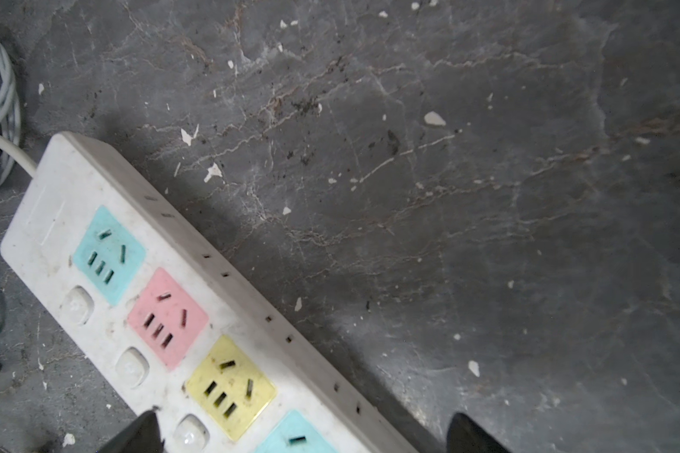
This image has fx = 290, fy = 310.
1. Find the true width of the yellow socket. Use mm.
33
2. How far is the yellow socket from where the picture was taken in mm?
128
